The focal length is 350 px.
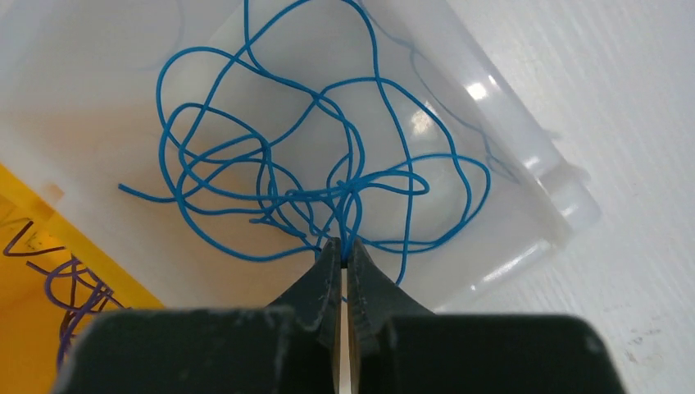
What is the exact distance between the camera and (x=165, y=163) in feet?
0.586

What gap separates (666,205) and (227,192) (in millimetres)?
219

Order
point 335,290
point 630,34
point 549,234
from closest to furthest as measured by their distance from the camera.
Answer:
1. point 335,290
2. point 630,34
3. point 549,234

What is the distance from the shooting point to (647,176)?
0.167 m

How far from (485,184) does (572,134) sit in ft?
0.149

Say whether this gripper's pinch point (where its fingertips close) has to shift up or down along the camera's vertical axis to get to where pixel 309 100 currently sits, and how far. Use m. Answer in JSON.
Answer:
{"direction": "up", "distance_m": 0.062}

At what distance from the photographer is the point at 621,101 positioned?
0.158m

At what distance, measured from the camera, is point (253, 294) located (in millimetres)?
199

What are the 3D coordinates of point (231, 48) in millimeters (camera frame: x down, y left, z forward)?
(-67, 51, 162)

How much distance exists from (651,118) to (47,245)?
0.985 feet

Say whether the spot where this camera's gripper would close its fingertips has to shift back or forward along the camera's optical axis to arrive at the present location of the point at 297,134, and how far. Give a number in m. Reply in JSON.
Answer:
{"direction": "forward", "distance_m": 0.022}

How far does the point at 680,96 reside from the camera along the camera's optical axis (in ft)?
0.513

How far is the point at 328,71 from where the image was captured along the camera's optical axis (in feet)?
0.534

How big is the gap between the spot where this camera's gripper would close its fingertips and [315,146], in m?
0.049

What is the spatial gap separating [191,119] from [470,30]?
0.135 m

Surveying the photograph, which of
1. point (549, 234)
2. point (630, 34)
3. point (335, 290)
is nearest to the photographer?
point (335, 290)

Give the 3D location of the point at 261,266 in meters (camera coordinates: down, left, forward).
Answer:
(0.039, 0.045, 0.193)

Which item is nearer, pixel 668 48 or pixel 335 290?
pixel 335 290

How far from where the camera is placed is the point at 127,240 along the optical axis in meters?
0.192

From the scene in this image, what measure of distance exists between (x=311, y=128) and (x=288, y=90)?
2.0 cm

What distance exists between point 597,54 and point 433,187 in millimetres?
91

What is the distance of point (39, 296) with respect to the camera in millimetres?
170

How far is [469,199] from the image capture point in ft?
0.577

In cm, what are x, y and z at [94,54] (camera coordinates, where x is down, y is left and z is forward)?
(-6.8, 12.0, 17.1)

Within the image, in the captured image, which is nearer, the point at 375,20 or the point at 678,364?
the point at 375,20

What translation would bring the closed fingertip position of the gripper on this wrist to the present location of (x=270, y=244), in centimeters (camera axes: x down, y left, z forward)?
(0.8, 3.7, 3.8)
